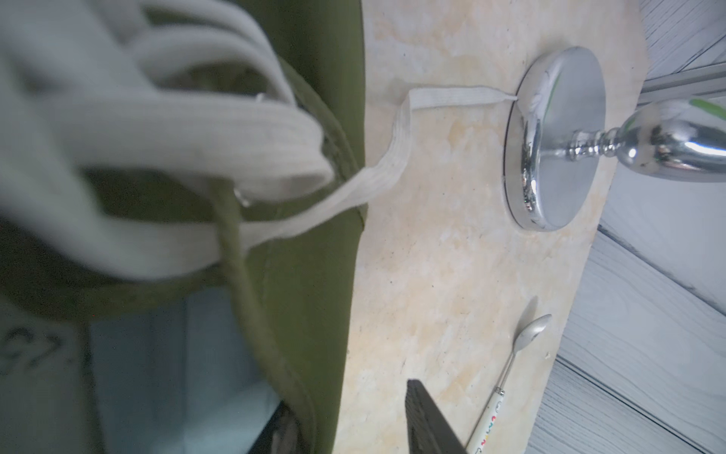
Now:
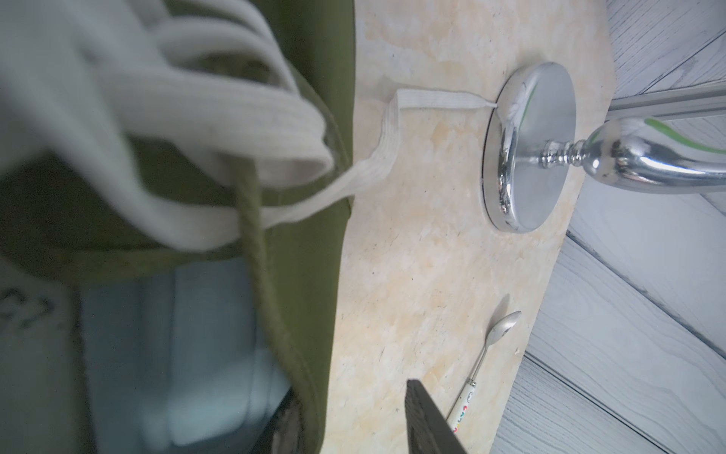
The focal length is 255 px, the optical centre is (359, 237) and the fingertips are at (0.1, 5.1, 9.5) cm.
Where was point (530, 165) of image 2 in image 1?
[556, 159]
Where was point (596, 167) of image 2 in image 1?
[632, 156]
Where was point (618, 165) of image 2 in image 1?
[658, 153]
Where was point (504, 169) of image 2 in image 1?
[528, 165]
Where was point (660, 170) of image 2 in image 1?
[711, 156]
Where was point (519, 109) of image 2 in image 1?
[542, 100]
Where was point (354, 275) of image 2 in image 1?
[372, 286]
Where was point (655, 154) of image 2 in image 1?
[703, 138]
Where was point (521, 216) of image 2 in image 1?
[548, 214]
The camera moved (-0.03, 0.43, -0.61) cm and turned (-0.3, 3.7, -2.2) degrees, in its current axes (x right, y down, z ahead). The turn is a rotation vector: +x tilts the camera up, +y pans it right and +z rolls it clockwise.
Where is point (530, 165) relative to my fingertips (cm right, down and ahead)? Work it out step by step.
Same point in image 1: (556, 159)
Lens distortion: small
Corrected for the turn = (556, 159) rotated by (0.3, -3.7, 2.2) degrees = (534, 168)
Shift in x = 534 - 530 = 4 px, too small to triangulate
Depth ≈ 23.6 cm
Right of the camera ≈ 15.9 cm
Down from the camera ≈ -6.3 cm
Offset = (right, down, depth) - fingertips = (15.9, -6.3, 23.6) - (0.1, 5.1, 9.5) = (15.8, -11.4, 14.1) cm
Between the fingers? no
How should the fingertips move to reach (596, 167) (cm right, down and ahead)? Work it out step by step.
Same point in image 1: (632, 156)
Lens distortion: small
Corrected for the turn = (632, 156) rotated by (0.3, -3.7, 2.2) degrees = (602, 169)
Shift in x = 602 - 596 = 6 px, too small to triangulate
Depth ≈ 21.3 cm
Right of the camera ≈ 19.9 cm
Down from the camera ≈ -5.6 cm
Offset = (right, down, depth) - fingertips = (19.9, -5.6, 21.3) - (0.1, 5.1, 9.5) = (19.8, -10.7, 11.8) cm
Between the fingers? no
